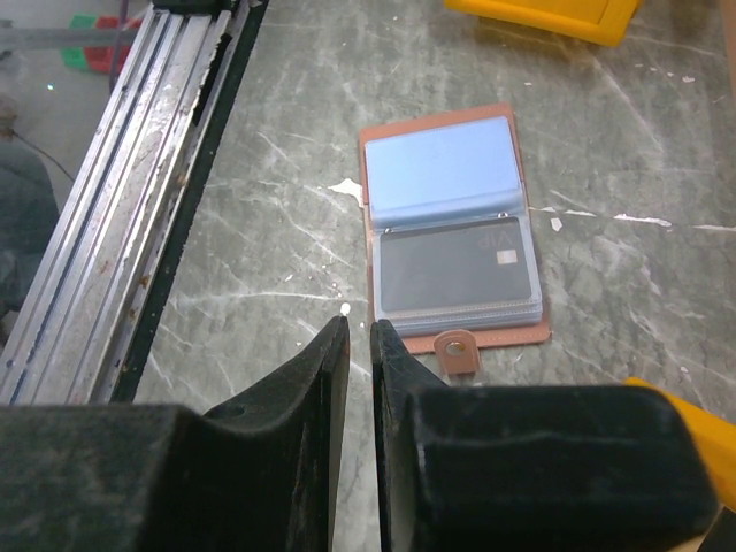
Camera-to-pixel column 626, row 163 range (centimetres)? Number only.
28.0
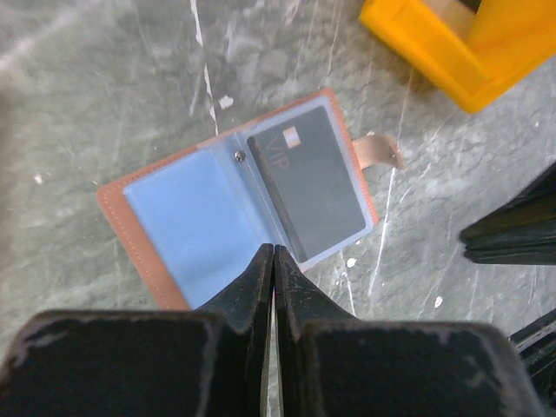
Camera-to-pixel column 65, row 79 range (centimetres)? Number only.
16.5
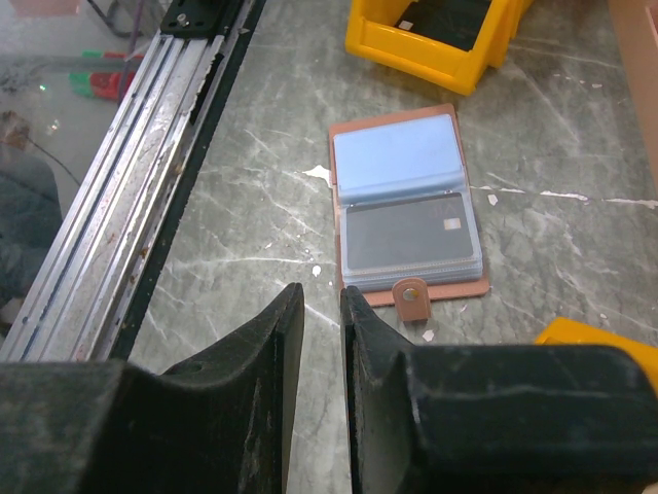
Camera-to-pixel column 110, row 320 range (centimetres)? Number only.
33.7
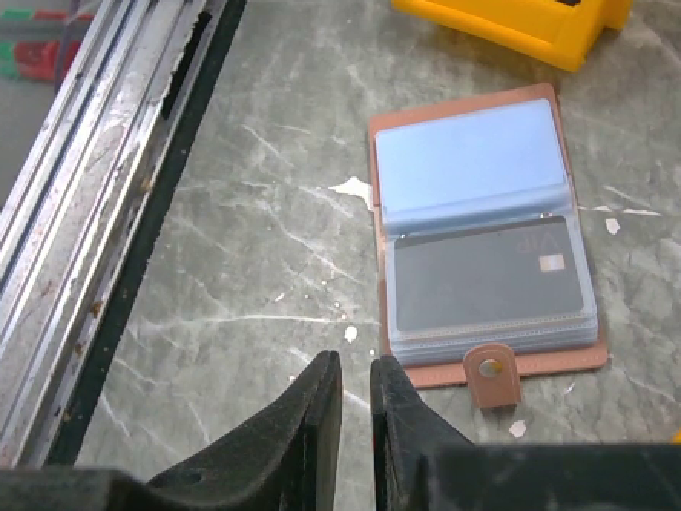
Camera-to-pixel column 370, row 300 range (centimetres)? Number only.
31.4
